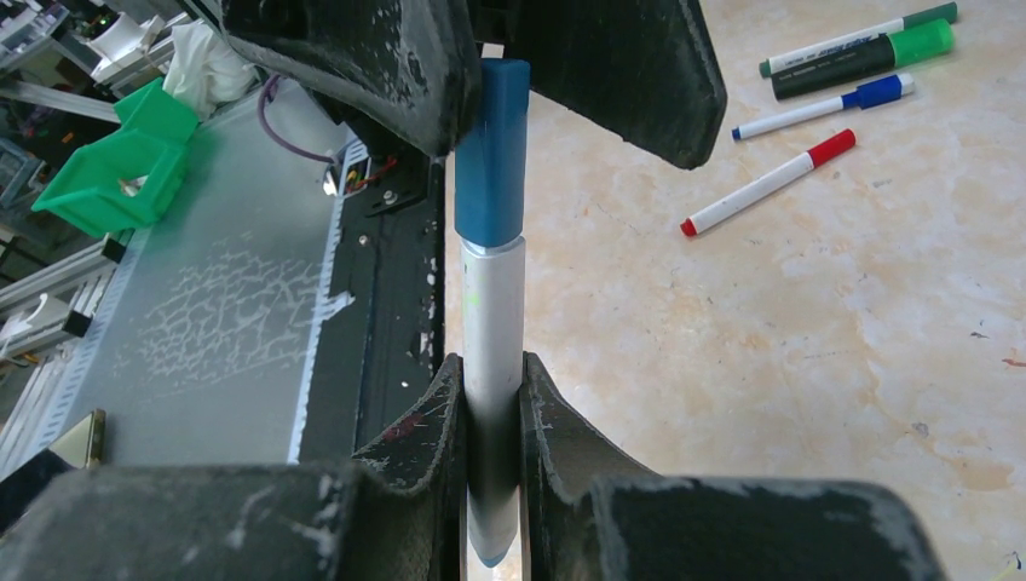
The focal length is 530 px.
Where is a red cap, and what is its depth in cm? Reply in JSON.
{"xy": [839, 144], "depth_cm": 33.7}
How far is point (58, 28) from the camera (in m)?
2.166
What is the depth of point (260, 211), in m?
0.622
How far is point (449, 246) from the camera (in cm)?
45.9
